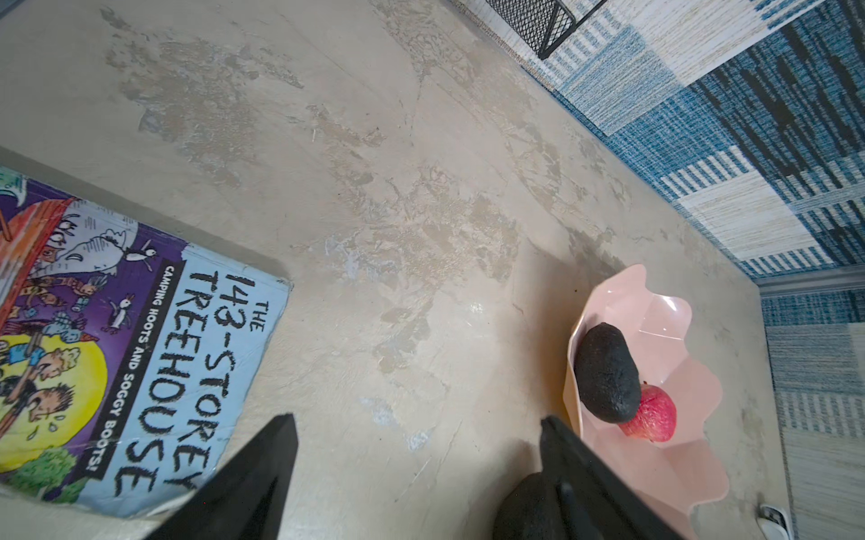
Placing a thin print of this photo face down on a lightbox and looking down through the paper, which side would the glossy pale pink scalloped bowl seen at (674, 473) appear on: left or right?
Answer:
Left.
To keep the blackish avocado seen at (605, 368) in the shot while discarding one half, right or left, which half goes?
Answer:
Left.
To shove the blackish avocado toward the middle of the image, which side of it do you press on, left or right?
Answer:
Right.
